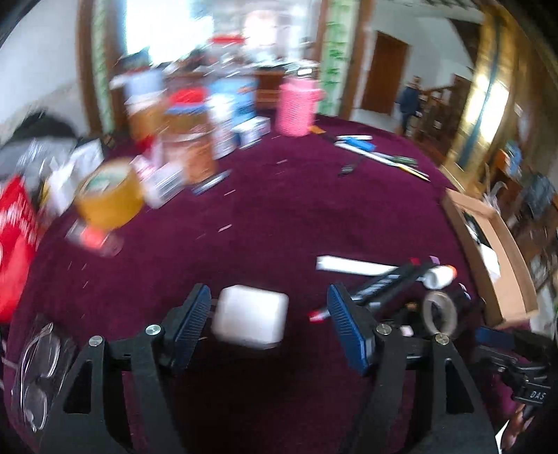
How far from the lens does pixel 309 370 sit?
0.511ft

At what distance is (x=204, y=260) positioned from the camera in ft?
0.725

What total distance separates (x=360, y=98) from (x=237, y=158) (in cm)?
487.0

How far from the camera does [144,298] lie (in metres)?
0.177

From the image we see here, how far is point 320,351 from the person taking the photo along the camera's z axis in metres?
0.170

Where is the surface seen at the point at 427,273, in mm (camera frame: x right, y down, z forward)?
(190, 58, 223)

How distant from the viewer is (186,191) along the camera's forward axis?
294mm

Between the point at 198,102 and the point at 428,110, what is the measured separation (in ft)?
12.420

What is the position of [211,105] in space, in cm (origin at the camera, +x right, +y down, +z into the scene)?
(-10.8, -19.9, 30.2)

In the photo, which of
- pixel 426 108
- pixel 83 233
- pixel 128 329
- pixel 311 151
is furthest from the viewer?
pixel 426 108

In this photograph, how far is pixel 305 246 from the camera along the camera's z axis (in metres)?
0.254

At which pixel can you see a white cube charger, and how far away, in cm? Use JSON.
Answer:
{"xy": [250, 321], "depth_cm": 16.1}

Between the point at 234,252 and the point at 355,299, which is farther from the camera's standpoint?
the point at 234,252

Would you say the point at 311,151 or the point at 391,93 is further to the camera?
the point at 391,93

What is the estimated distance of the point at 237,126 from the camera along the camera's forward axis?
0.407 m

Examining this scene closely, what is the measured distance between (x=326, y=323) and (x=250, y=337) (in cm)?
7.7

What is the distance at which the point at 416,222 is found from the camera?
0.322m

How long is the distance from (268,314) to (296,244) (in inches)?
4.09
